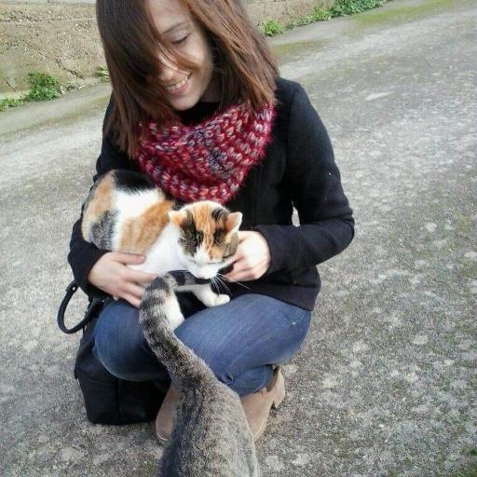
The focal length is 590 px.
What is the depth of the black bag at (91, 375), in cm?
161.2
